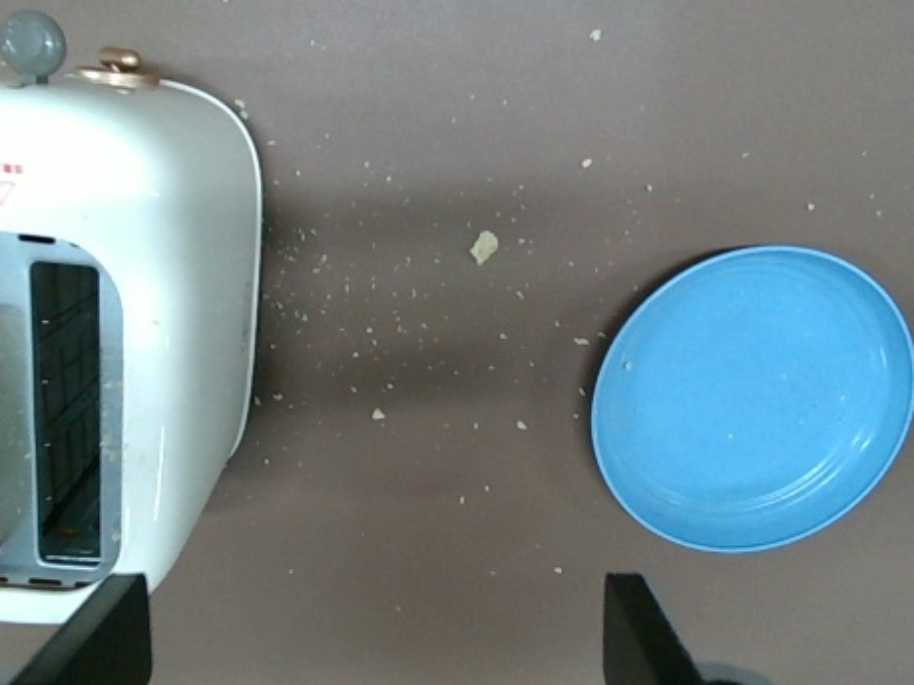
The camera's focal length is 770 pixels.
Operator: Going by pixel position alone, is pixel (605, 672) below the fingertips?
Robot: Yes
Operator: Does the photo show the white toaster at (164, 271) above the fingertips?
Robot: Yes
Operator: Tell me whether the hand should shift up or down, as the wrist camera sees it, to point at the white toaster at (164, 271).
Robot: Up
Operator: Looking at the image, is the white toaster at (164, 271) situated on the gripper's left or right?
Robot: Left
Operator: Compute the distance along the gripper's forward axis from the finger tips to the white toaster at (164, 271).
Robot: 128 mm
